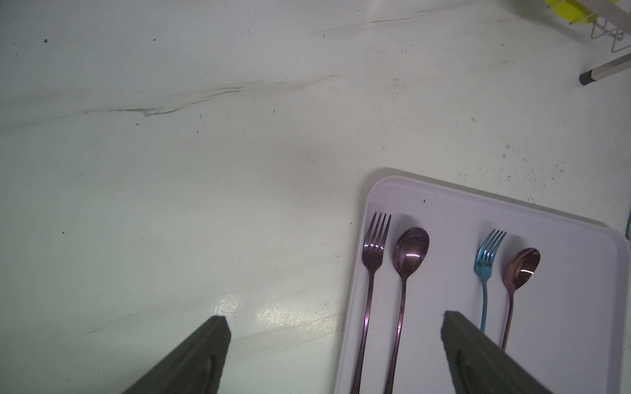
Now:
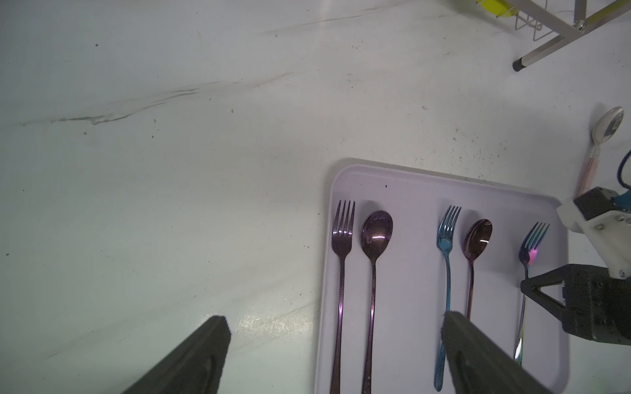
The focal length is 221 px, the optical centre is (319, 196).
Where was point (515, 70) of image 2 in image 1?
[581, 84]
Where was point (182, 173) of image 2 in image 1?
[221, 170]
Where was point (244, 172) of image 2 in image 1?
[280, 174]
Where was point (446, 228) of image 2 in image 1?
[486, 252]
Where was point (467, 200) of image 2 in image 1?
[512, 224]
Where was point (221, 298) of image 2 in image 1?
[247, 298]
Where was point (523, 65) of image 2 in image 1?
[592, 79]
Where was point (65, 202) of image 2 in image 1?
[114, 189]
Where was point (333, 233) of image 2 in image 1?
[364, 246]
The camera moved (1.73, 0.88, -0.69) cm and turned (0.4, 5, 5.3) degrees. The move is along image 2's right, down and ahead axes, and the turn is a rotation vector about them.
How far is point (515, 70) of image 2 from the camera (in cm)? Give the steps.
Match in image 1: (581, 84)
Lens distortion: small, but non-square pixels can throw off triangulation
Depth ≈ 35.0 cm
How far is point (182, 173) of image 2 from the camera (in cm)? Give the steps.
Match in image 1: (221, 170)
Lens distortion: small
Without the rotation = (221, 170) rotated by (-0.4, -5, -5.3) degrees = (195, 181)
Shift in x = 195 - 182 = 13 px
Pixels from centre = 195 - 319 = -124 px
Depth = (focal length * move right - pixels from centre * move ahead) / shift = (221 * 1.73 - (-124) * (-0.69)) / 13 = (382.33 - 85.56) / 13 = 296.77 / 13 = 22.8 cm
